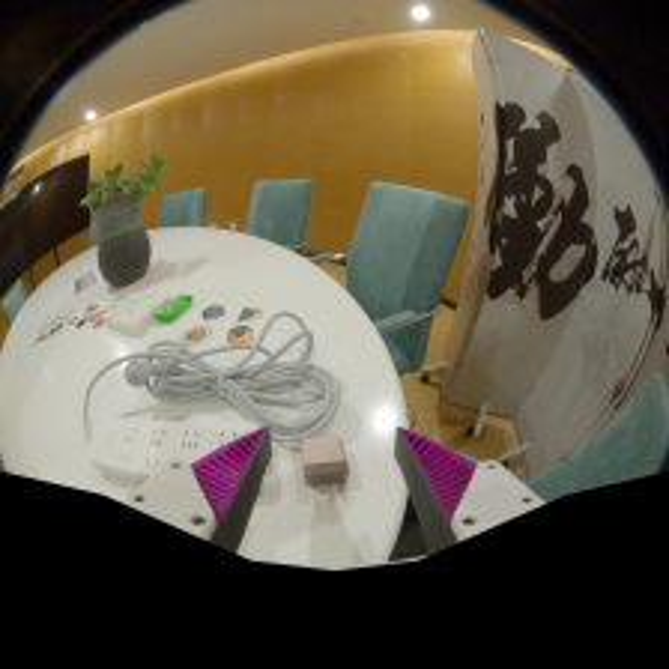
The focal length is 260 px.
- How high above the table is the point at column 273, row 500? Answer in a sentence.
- Relative to the table, the height of the point at column 273, row 500 is 0.0 cm.
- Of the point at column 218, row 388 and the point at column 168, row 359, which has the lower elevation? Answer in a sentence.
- The one that's lower is the point at column 218, row 388.
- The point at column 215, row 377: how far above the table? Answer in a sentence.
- Relative to the table, the height of the point at column 215, row 377 is 3.9 cm.
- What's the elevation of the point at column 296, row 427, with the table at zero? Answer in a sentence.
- Measured up from the table, the point at column 296, row 427 is at 2.8 cm.
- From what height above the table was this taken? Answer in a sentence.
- The camera is 24.7 cm above the table.
